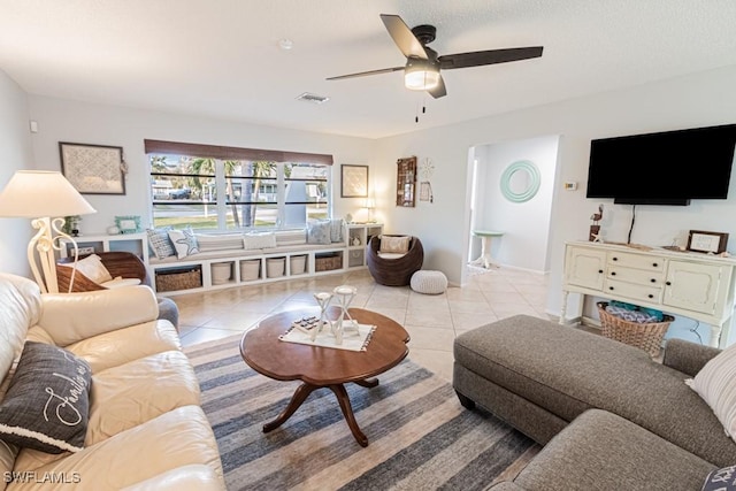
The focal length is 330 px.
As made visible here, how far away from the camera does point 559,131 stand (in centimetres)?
356

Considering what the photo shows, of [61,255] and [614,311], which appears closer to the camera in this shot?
[614,311]

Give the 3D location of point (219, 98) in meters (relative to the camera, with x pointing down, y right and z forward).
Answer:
(-1.59, -1.61, 3.58)

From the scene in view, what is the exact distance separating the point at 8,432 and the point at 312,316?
4.84ft

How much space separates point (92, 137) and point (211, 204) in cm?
151

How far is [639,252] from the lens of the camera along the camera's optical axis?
2715 millimetres

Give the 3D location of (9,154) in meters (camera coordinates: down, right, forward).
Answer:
(-0.78, -3.07, 2.84)

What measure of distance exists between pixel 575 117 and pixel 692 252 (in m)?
1.65

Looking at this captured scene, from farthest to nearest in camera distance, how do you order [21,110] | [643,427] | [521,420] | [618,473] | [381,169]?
[381,169] > [21,110] > [521,420] > [643,427] > [618,473]

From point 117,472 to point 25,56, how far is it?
3.19 metres

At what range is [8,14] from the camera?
1.91 meters

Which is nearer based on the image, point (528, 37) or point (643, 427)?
point (643, 427)

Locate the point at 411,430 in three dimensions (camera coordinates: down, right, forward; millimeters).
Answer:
(1048, 244, 1873)

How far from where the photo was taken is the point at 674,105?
279cm

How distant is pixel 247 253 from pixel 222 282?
0.52m

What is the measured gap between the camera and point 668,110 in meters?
2.83

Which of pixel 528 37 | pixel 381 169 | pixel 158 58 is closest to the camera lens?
pixel 528 37

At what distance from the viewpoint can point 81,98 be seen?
3672 millimetres

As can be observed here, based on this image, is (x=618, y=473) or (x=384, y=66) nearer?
(x=618, y=473)

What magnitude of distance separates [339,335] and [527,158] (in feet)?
17.5

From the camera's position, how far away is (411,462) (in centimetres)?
165

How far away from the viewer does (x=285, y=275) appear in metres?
5.23

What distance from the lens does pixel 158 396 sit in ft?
4.71
